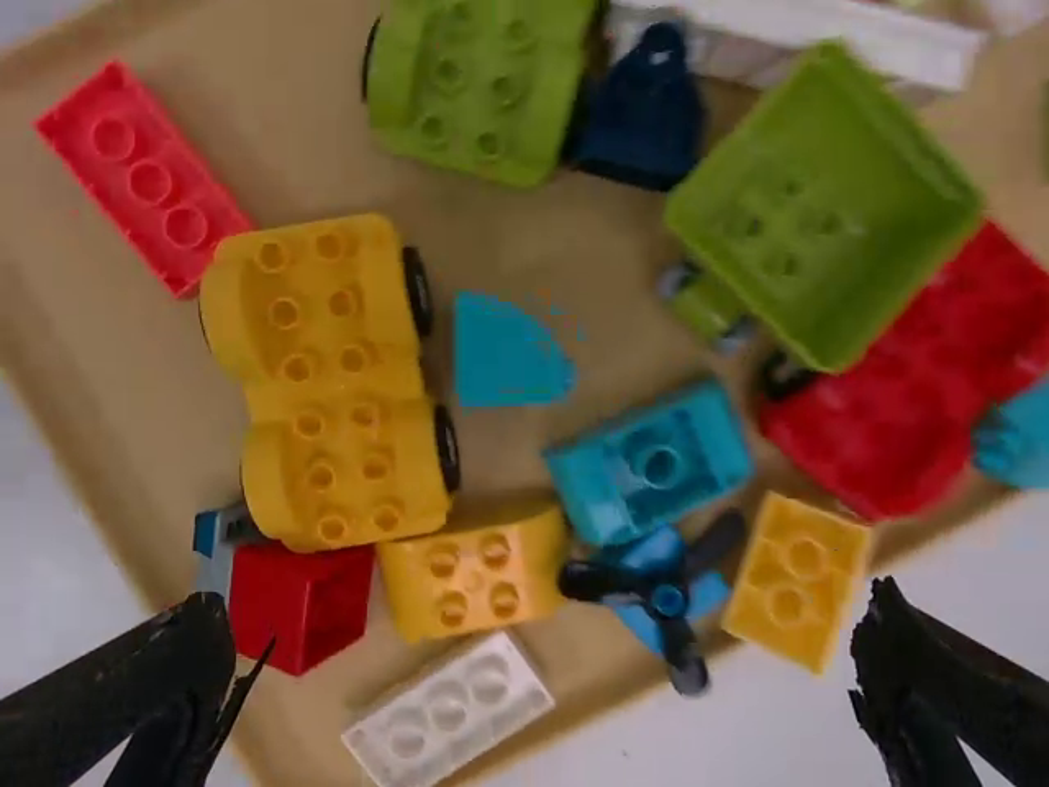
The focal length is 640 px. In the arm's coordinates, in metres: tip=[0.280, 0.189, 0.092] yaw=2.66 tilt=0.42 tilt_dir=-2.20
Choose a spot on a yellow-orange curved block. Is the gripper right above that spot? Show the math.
Yellow-orange curved block: pixel (474, 574)
Going straight down, the gripper lands at: (516, 487)
Gap right in the image ≈ -0.014 m
Gap up in the image ≈ -0.025 m
Image right, in the arm's axes = (cos(yaw), sin(yaw)) = (cos(2.66), sin(2.66)) = (-0.886, 0.463)
Image up, in the arm's axes = (-sin(yaw), cos(yaw)) = (-0.463, -0.886)
Move = gap right × image right + gap up × image up = -0.014 × (-0.886, 0.463) + (-0.025) × (-0.463, -0.886) = (0.024, 0.016) m
New position = tip + move = (0.280, 0.189) + (0.024, 0.016) = (0.304, 0.205) m
Length of the move = √(0.024² + 0.016²) = 0.029 m
Lined up (within 0.02 m)? 0.029 ≥ 0.02, so no
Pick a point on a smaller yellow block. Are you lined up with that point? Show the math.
Smaller yellow block: pixel (799, 584)
Going straight down, the gripper lands at: (516, 487)
Gap right in the image ≈ 0.087 m
Gap up in the image ≈ -0.028 m
Image right, in the arm's axes = (cos(yaw), sin(yaw)) = (cos(2.66), sin(2.66)) = (-0.886, 0.463)
Image up, in the arm's axes = (-sin(yaw), cos(yaw)) = (-0.463, -0.886)
Move = gap right × image right + gap up × image up = 0.087 × (-0.886, 0.463) + (-0.028) × (-0.463, -0.886) = (-0.064, 0.065) m
New position = tip + move = (0.280, 0.189) + (-0.064, 0.065) = (0.216, 0.254) m
Length of the move = √((-0.064)² + 0.065²) = 0.091 m
Lined up (within 0.02 m)? 0.091 ≥ 0.02, so no
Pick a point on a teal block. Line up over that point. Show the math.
Teal block: pixel (651, 464)
Going straight down, the gripper lands at: (516, 487)
Gap right in the image ≈ 0.041 m
Gap up in the image ≈ 0.009 m
Image right, in the arm's axes = (cos(yaw), sin(yaw)) = (cos(2.66), sin(2.66)) = (-0.886, 0.463)
Image up, in the arm's axes = (-sin(yaw), cos(yaw)) = (-0.463, -0.886)
Move = gap right × image right + gap up × image up = 0.041 × (-0.886, 0.463) + 0.009 × (-0.463, -0.886) = (-0.040, 0.011) m
New position = tip + move = (0.280, 0.189) + (-0.040, 0.011) = (0.240, 0.200) m
Length of the move = √((-0.040)² + 0.011²) = 0.041 m
Already lined up (within 0.02 m)? 0.041 ≥ 0.02, so no
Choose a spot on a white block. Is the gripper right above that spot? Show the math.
White block: pixel (451, 714)
Going straight down, the gripper lands at: (516, 487)
Gap right in the image ≈ -0.022 m
Gap up in the image ≈ -0.076 m
Image right, in the arm's axes = (cos(yaw), sin(yaw)) = (cos(2.66), sin(2.66)) = (-0.886, 0.463)
Image up, in the arm's axes = (-sin(yaw), cos(yaw)) = (-0.463, -0.886)
Move = gap right × image right + gap up × image up = -0.022 × (-0.886, 0.463) + (-0.076) × (-0.463, -0.886) = (0.055, 0.057) m
New position = tip + move = (0.280, 0.189) + (0.055, 0.057) = (0.335, 0.246) m
Length of the move = √(0.055² + 0.057²) = 0.079 m
Lined up (within 0.02 m)? 0.079 ≥ 0.02, so no
